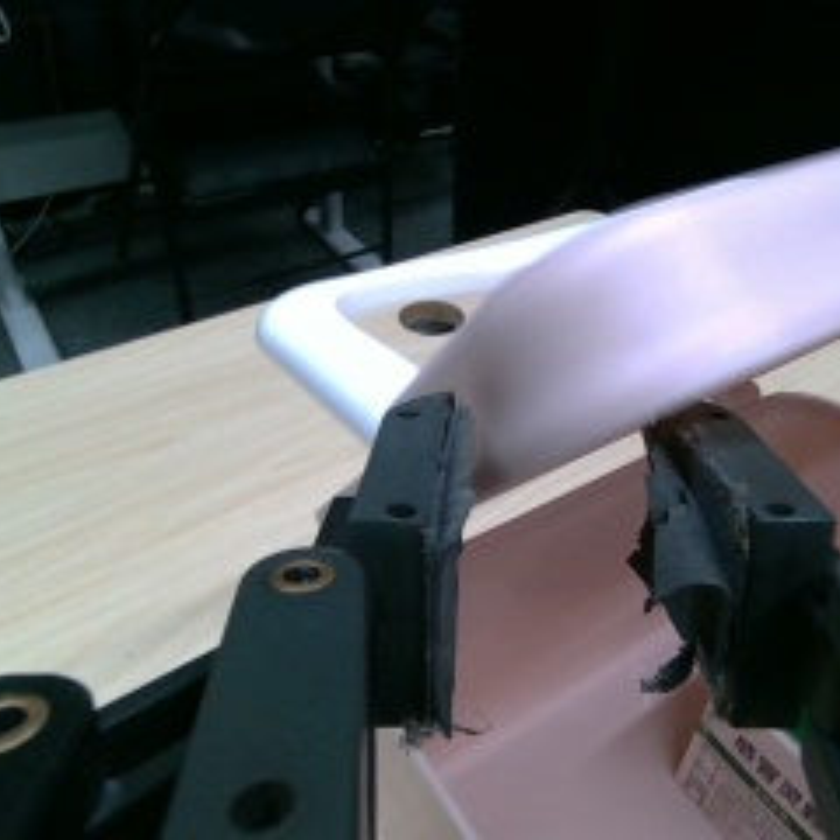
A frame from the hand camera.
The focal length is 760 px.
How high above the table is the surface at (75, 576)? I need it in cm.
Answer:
Approximately 0.0 centimetres
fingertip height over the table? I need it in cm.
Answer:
Approximately 22.5 centimetres
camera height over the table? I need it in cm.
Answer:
Approximately 30.1 centimetres
